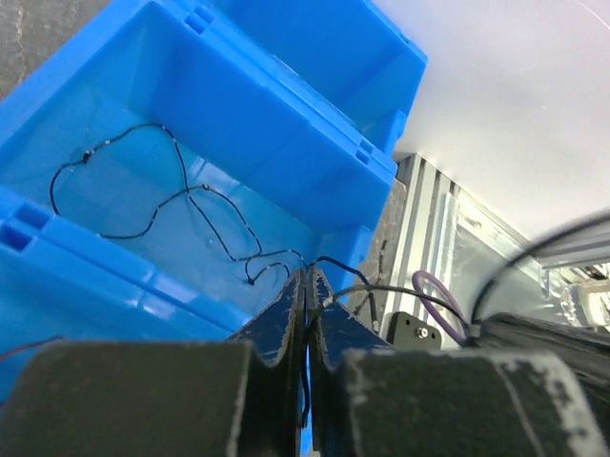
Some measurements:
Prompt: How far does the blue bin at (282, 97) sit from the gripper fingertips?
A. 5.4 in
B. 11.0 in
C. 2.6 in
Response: A

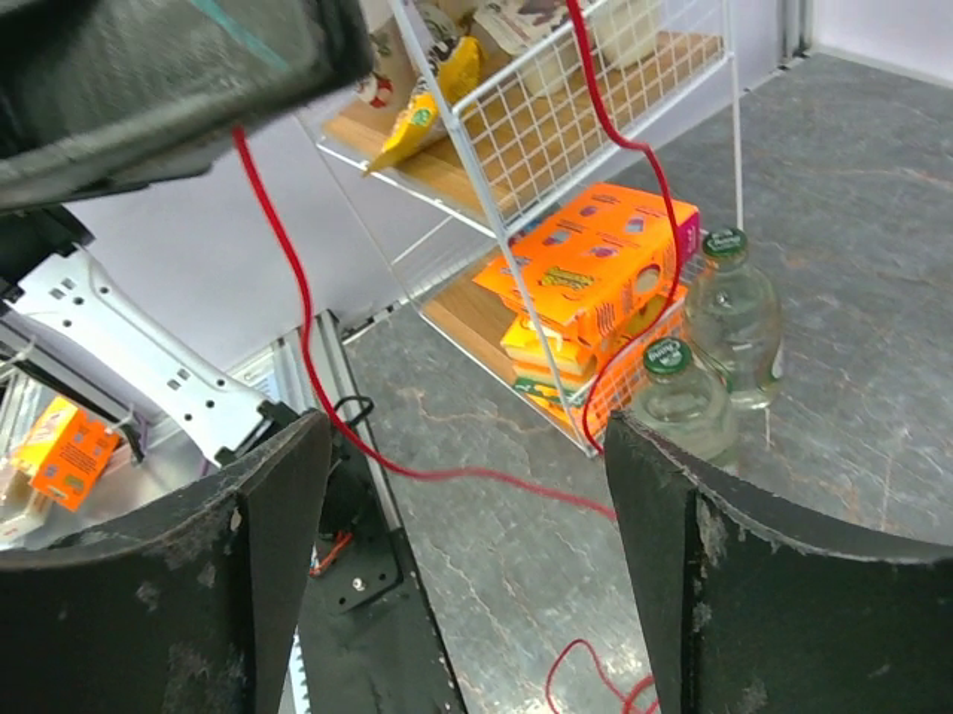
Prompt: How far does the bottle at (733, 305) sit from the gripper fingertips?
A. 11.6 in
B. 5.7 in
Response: A

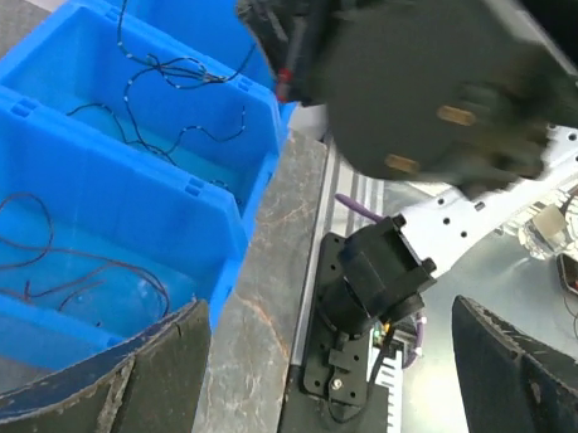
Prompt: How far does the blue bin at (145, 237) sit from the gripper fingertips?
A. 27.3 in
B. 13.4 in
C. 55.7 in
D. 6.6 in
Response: B

